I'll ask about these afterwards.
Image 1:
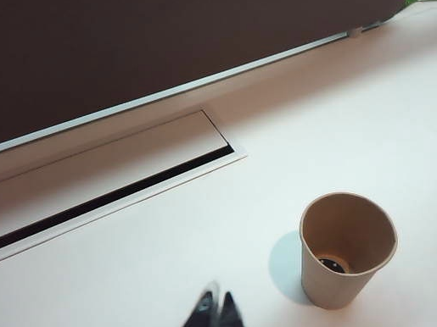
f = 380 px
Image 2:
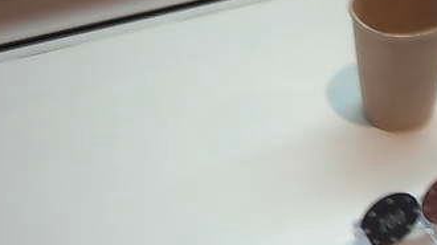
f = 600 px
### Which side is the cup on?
right

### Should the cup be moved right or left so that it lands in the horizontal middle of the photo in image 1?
left

